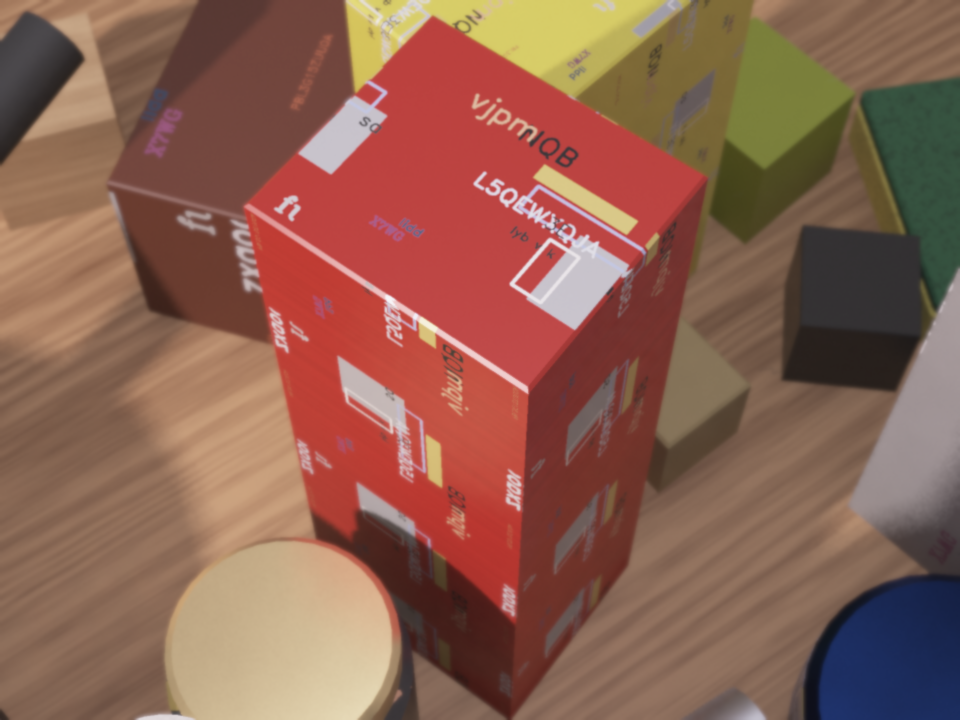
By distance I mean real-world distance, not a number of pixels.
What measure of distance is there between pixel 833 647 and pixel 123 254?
276 millimetres

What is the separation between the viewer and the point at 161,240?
53.1 cm

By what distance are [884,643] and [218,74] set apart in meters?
0.265

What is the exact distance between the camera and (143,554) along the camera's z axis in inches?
21.05

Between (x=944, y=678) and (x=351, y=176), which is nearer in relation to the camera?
(x=351, y=176)

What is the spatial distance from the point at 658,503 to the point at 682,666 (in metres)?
0.055

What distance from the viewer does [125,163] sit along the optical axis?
513 millimetres

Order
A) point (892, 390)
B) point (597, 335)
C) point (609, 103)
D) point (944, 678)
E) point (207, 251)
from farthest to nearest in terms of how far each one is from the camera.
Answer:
point (892, 390), point (207, 251), point (944, 678), point (609, 103), point (597, 335)

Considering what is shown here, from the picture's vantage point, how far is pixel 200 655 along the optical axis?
40.4cm

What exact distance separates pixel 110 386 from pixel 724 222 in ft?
0.718

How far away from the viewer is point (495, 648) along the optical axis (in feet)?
1.512

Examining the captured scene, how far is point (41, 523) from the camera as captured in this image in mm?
540

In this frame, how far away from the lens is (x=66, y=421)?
55.8 cm

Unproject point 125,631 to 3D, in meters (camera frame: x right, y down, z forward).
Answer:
(-0.110, 0.084, 0.522)

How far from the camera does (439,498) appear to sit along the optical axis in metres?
0.399

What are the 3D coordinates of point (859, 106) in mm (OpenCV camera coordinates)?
(134, -89, 596)

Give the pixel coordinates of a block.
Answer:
[776, 133]

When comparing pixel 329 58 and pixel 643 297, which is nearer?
pixel 643 297
